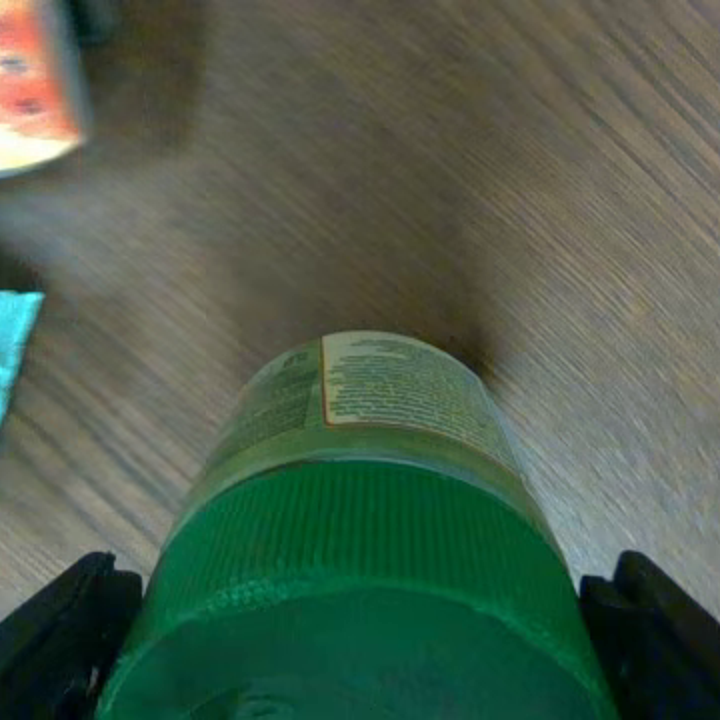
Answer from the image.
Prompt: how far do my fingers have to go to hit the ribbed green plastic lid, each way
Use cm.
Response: 0.4 cm to the right, then 2.1 cm up, then 2.1 cm back

